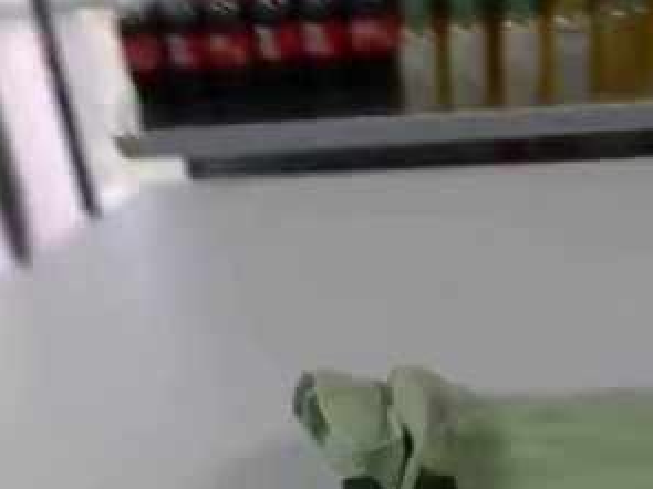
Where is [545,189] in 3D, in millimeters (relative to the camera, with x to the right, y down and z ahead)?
(156, -38, 518)

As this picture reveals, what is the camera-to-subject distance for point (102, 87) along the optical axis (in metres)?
1.86

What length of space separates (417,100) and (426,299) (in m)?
0.77

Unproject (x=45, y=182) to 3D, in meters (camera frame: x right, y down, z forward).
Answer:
(-0.769, -0.165, 2.051)

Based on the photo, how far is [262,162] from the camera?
1.38m

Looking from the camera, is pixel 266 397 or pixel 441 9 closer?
pixel 266 397

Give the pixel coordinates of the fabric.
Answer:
(386, 423)

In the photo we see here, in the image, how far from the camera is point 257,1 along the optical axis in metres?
1.10

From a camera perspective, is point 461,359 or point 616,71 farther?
point 616,71

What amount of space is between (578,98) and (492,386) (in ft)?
2.82

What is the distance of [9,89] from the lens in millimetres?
1974

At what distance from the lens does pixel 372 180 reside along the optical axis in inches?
22.74

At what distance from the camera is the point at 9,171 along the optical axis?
203.1 centimetres

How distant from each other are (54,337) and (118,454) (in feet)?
0.40

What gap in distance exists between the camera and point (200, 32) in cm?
113.5

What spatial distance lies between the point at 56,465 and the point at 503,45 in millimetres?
943

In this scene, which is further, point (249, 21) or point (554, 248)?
point (249, 21)

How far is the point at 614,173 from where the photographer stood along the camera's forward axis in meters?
0.53
